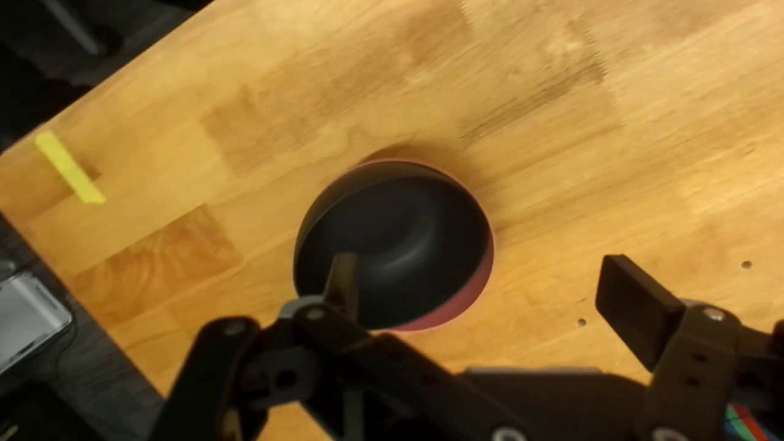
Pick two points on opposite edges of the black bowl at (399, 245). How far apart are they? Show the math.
Real span ≈ 18.1 cm
Edge pixels: (312, 203), (482, 290)
Span in the image = √((482 - 312)² + (290 - 203)²) = 191 px
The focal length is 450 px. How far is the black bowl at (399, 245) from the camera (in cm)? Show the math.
Depth = focal length · real span / span in the image = 450 · 18.1 / 191 = 42.6 cm
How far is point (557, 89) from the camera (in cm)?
39.6
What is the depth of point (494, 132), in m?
0.415
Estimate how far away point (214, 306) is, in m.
0.529
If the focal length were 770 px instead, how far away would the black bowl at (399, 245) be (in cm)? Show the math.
Depth = focal length · real span / span in the image = 770 · 18.1 / 191 = 73.0 cm
